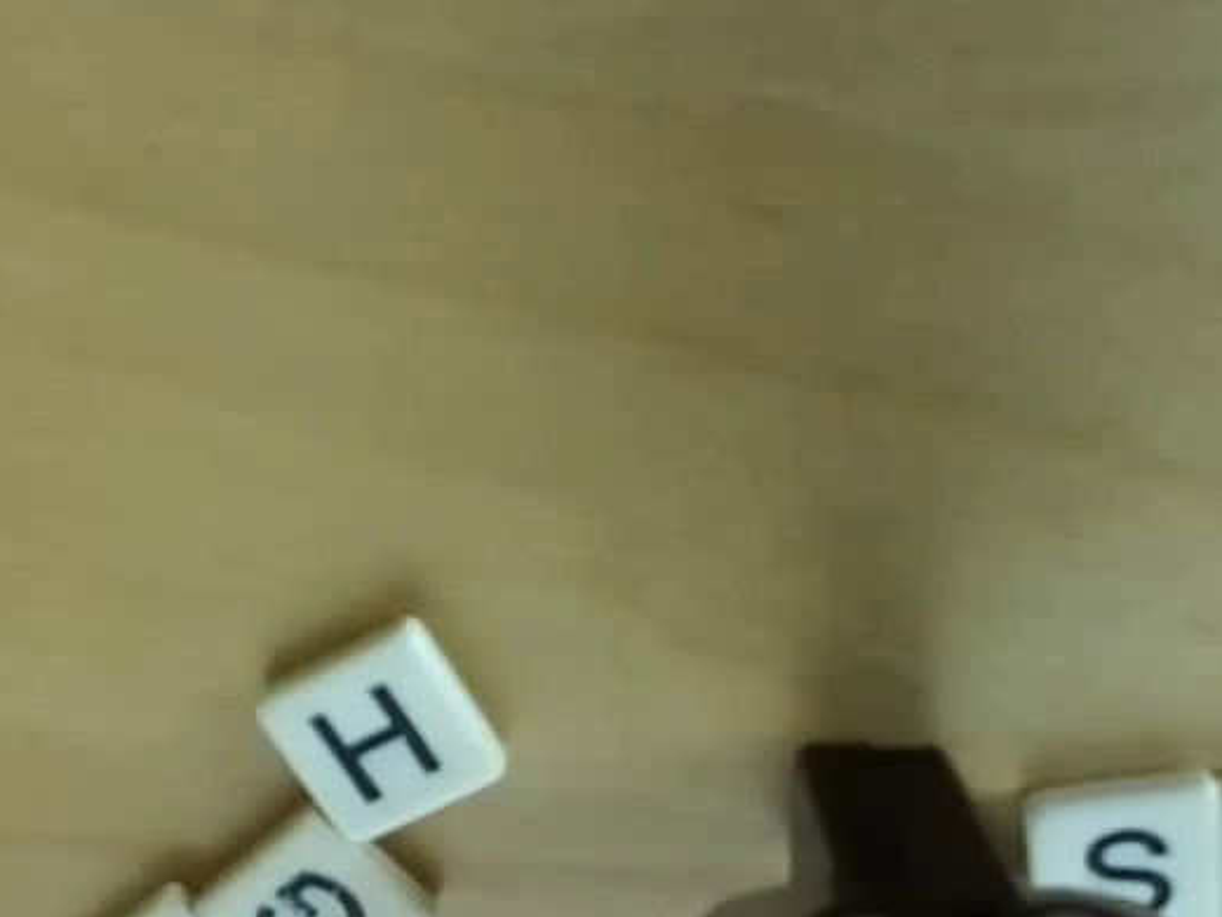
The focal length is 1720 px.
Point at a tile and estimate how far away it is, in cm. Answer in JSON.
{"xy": [374, 723], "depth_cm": 16.7}
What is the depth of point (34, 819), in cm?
18.0
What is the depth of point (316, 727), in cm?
16.7
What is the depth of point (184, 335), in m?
0.15
